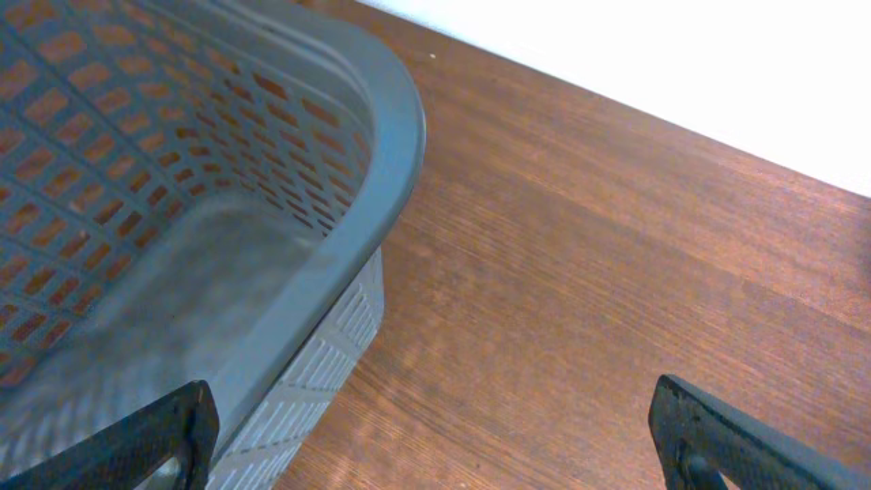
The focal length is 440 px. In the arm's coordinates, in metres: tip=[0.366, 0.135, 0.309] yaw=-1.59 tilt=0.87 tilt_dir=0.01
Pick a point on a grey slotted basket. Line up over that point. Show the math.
Grey slotted basket: pixel (188, 104)
Spot straight below the gripper: (447, 431)
Gap right in the picture ~ -0.204 m
Gap up in the picture ~ 0.234 m
Picture right, in the arm's axes = (cos(yaw), sin(yaw)) = (cos(-1.59), sin(-1.59)) = (-0.019, -1.000)
Picture up, in the arm's axes = (-sin(yaw), cos(yaw)) = (1.000, -0.019)
Move = gap right * picture right + gap up * picture up = -0.204 * (-0.019, -1.000) + 0.234 * (1.000, -0.019) = (0.238, 0.200) m
Goal = tip + move = (0.366, 0.135) + (0.238, 0.200) = (0.604, 0.335) m
Distance to move = sqrt(0.238**2 + 0.200**2) = 0.311 m
Lined up to begin with (within 0.02 m)? 0.311 >= 0.02, so no
